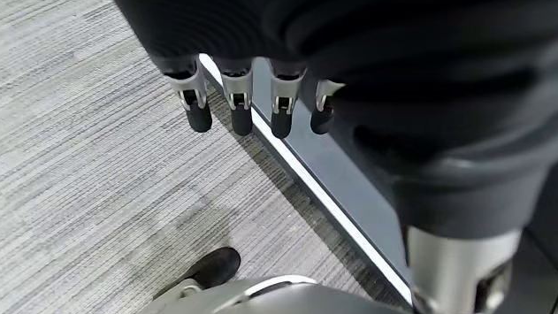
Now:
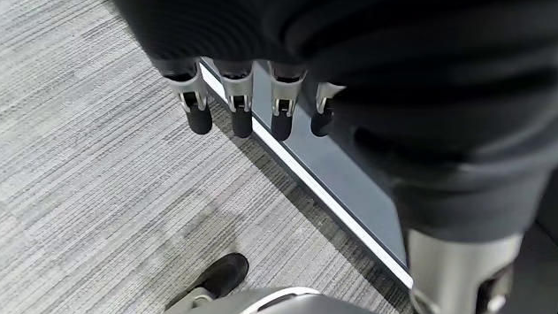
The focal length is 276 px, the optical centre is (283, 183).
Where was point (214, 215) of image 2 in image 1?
[208, 207]
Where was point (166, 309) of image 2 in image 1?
[154, 299]
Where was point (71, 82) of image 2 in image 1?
[70, 63]
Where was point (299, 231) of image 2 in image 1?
[293, 229]
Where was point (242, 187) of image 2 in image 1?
[239, 181]
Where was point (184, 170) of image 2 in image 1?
[180, 160]
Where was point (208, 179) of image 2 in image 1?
[204, 170]
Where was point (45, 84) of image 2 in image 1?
[43, 63]
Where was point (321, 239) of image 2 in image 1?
[315, 238]
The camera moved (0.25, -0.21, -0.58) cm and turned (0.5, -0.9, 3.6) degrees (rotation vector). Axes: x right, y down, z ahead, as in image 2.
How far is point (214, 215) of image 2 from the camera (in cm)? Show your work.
Match in image 1: (208, 207)
Lens distortion: small
Without the rotation = (208, 207) rotated by (-0.5, 0.9, -3.6) degrees = (214, 214)
Disparity in y = 214 − 215 = -1 px, too small to triangulate
Depth ≈ 54.7 cm
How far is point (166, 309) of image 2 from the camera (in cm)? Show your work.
Match in image 1: (154, 299)
Lens distortion: small
Without the rotation = (154, 299) rotated by (-0.5, 0.9, -3.6) degrees = (166, 309)
Disparity in x = 166 − 166 = 0 px, too small to triangulate
Depth ≈ 49.7 cm
